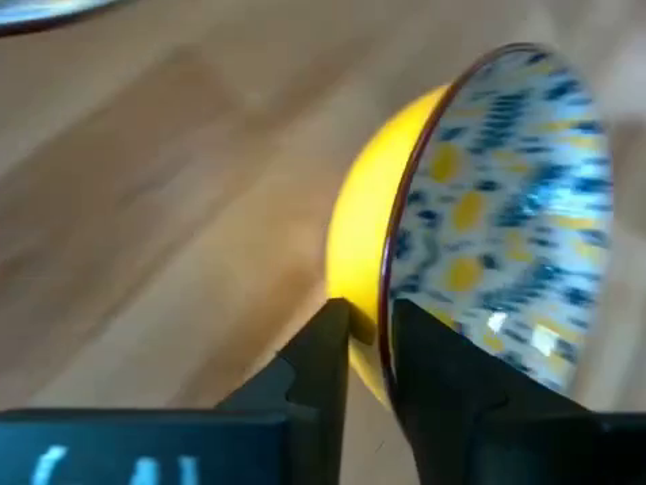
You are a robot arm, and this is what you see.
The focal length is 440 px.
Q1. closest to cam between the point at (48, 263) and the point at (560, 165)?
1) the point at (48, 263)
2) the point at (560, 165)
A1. 1)

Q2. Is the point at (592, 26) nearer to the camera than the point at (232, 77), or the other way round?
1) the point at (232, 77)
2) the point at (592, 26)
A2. 1)

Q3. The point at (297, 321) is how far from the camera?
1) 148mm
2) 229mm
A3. 1)

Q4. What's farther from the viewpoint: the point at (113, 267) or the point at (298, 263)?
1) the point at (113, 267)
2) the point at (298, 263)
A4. 2)

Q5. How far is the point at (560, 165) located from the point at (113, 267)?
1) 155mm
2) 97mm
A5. 1)

